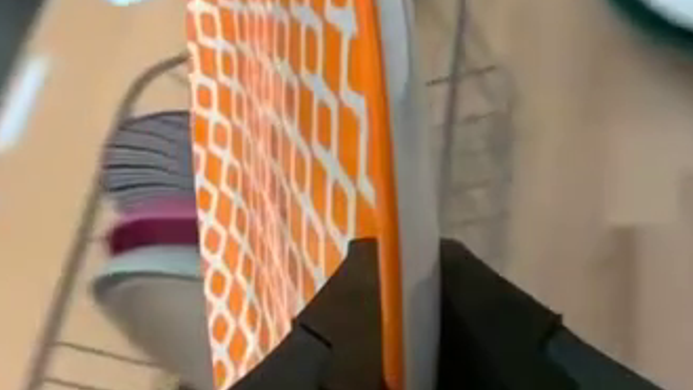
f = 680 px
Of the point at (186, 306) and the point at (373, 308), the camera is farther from the point at (186, 306).
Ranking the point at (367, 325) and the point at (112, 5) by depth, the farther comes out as the point at (112, 5).
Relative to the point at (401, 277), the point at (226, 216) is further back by 128 mm.
